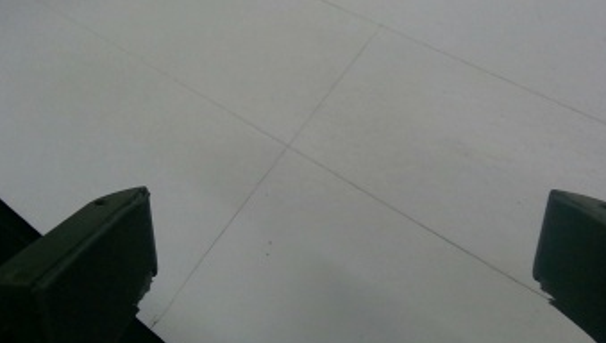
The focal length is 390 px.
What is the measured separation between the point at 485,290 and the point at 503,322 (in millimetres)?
14

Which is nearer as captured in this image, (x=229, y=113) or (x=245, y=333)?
(x=245, y=333)

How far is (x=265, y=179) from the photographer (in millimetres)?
199

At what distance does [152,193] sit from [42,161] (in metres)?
0.073

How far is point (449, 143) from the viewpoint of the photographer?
0.195 m

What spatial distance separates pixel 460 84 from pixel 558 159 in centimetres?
6.1

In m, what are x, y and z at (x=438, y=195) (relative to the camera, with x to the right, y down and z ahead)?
(0.065, 0.012, 0.185)

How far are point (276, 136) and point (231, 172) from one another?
0.030 meters

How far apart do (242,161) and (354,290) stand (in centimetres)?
8.6

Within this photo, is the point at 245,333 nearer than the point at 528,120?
Yes

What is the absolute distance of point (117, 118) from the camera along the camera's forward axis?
0.225m

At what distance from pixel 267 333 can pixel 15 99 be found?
8.28 inches

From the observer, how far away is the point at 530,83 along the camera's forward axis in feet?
0.664

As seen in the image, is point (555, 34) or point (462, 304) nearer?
point (462, 304)

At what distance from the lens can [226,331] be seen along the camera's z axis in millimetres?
174

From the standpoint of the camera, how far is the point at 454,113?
201mm

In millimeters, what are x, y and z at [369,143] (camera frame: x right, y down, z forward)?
(34, -14, 200)

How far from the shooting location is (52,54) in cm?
25.1

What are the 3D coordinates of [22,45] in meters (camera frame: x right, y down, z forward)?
(-0.184, -0.083, 0.257)

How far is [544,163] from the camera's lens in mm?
185

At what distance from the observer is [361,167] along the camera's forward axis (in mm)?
196

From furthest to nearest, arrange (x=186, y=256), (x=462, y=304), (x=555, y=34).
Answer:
(x=555, y=34)
(x=186, y=256)
(x=462, y=304)

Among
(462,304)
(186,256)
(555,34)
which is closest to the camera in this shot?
(462,304)
